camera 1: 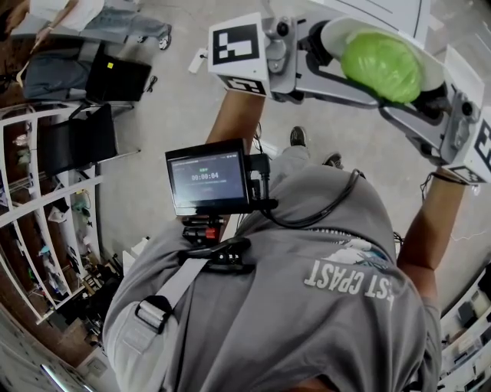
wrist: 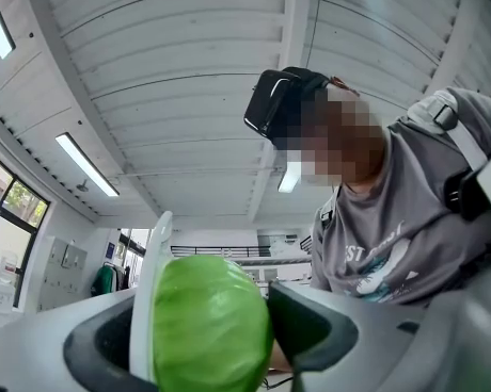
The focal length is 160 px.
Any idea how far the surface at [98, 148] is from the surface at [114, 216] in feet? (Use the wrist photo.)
about 7.7 feet
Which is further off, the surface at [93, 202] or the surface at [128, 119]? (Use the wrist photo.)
the surface at [93, 202]
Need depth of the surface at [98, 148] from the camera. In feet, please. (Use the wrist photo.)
about 5.1 feet
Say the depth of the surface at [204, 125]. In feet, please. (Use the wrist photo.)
about 5.5 feet
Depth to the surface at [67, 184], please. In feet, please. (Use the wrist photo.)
about 6.5 feet
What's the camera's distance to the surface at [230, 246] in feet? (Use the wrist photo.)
about 17.3 feet
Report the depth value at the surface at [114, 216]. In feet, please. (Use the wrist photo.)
about 10.3 feet
